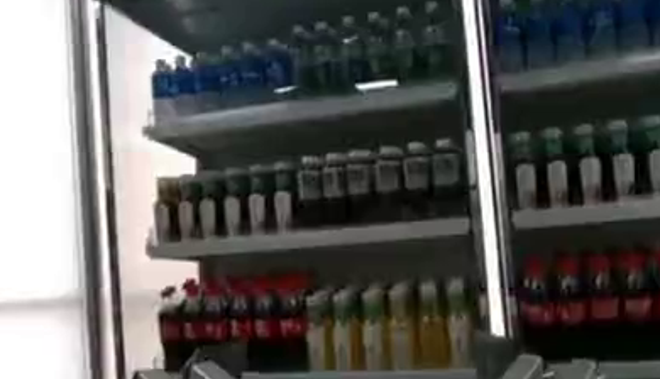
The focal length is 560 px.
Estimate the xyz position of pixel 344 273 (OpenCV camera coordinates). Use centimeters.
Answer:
(4.6, 26.4, 175.4)

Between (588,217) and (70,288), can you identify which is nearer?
(588,217)

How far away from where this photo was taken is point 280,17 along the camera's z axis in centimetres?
177.4

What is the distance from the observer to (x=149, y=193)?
232.3cm

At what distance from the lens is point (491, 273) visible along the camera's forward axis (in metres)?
1.195

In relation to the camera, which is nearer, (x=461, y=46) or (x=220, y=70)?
(x=461, y=46)

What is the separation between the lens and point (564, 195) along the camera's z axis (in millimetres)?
1326

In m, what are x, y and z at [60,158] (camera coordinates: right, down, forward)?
(-1.165, -0.132, 2.462)

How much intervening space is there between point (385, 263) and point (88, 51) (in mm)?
1615

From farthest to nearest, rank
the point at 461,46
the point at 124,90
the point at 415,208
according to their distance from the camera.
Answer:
1. the point at 124,90
2. the point at 415,208
3. the point at 461,46

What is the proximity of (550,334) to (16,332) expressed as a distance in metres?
2.269

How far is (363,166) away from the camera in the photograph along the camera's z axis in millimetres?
1478

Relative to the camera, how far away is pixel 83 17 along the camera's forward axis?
8.093 feet

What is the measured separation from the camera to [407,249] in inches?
67.58

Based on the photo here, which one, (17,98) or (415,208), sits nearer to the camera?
(415,208)

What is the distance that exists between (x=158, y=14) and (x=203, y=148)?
1.379 feet

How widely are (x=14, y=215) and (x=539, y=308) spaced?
226.4cm

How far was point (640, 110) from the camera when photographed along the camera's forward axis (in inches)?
59.99

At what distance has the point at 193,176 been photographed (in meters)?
1.629

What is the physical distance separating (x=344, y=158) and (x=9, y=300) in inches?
73.16

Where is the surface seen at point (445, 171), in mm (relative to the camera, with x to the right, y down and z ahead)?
(293, -43, 1417)

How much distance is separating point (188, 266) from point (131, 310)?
0.326m

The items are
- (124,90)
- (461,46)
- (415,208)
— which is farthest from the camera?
(124,90)
